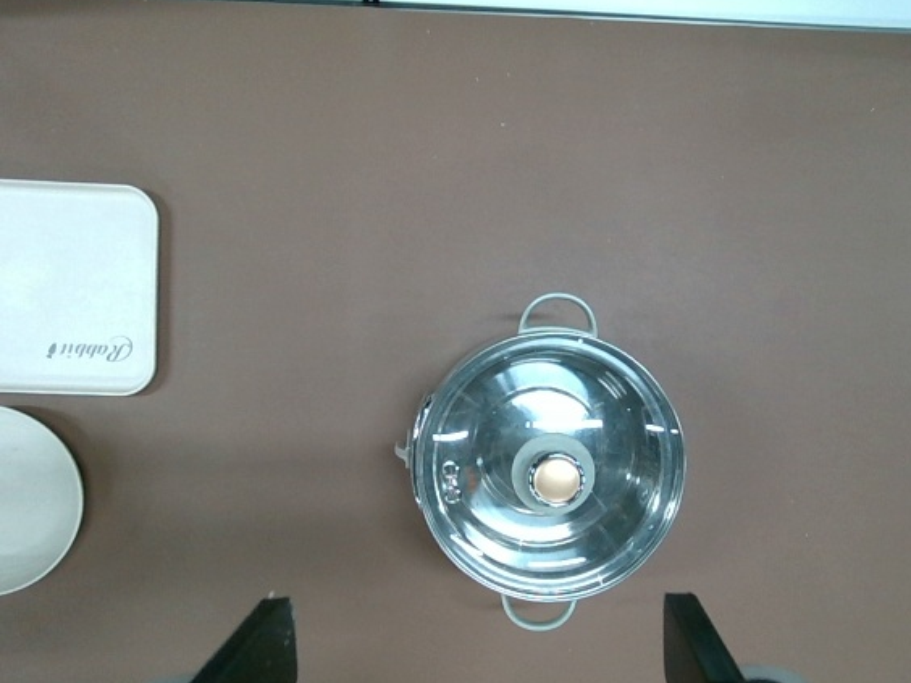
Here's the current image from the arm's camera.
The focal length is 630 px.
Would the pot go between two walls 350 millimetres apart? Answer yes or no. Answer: yes
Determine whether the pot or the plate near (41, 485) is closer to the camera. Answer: the pot
